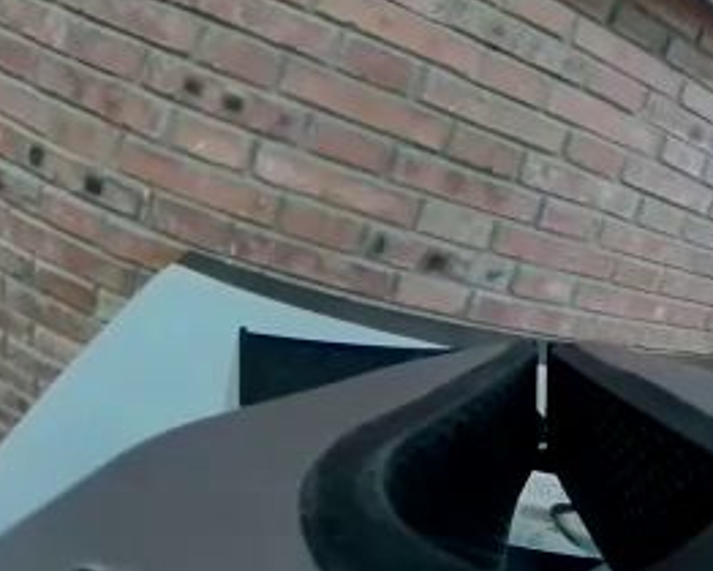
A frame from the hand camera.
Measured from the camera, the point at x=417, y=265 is 61.6 centimeters away.
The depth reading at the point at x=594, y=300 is 64.2 centimeters.
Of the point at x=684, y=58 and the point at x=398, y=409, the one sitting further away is the point at x=684, y=58.
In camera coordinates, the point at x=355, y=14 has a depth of 47.3 centimeters.
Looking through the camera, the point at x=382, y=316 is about 61.9 centimeters away.
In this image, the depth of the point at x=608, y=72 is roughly 47.6 centimeters.
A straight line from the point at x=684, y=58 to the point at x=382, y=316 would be 65.2 centimeters long.
